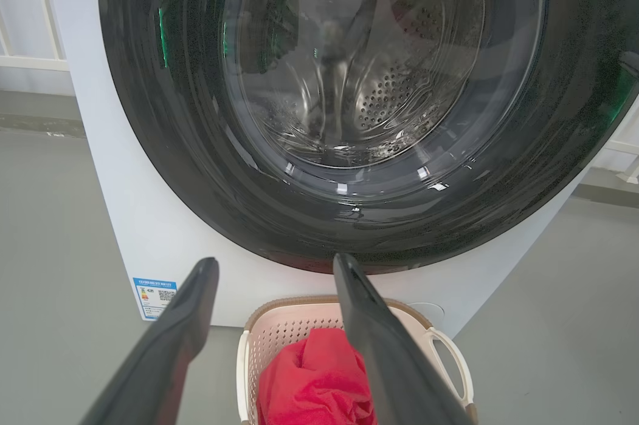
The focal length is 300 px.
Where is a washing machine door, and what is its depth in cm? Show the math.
Location: (188, 152)
Endpoints: (137, 137), (608, 137)
Size in the image = 608 − 137 = 471 px
True size ≈ 43.8 cm
Distance from the camera = focal length × true size ÷ size in the image = 300 × 43.8 ÷ 471 = 27.9 cm
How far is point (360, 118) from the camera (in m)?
0.329
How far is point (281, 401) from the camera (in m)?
0.344
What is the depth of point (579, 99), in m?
0.249
